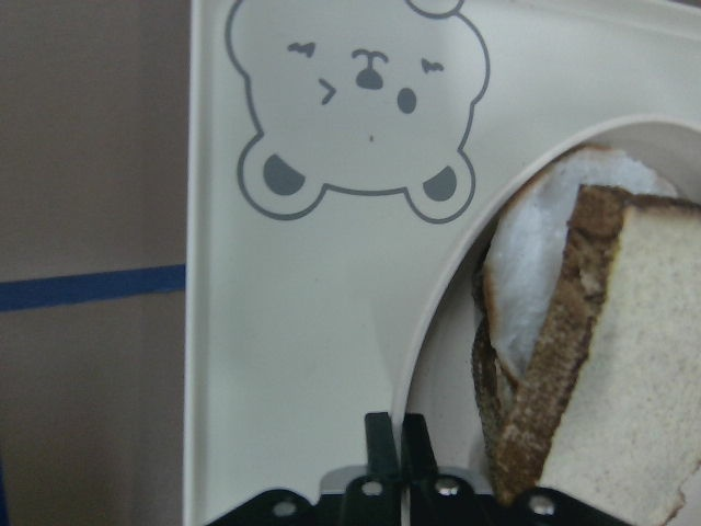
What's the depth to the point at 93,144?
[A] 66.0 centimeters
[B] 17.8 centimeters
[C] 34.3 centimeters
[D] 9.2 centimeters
[B] 17.8 centimeters
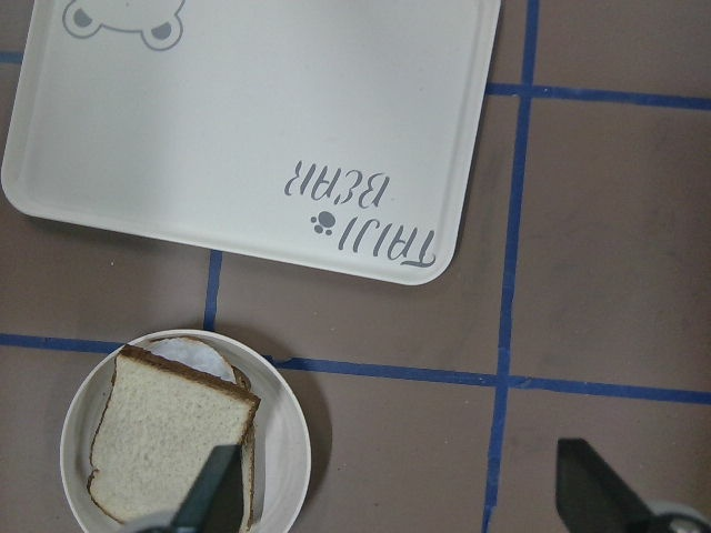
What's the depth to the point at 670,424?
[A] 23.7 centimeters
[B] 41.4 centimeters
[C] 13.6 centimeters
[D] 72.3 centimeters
[B] 41.4 centimeters
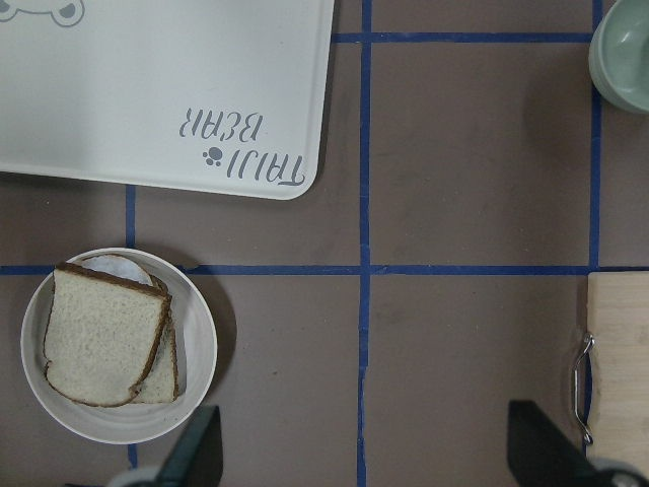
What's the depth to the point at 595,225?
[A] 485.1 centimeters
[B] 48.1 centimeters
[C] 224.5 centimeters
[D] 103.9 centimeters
[B] 48.1 centimeters
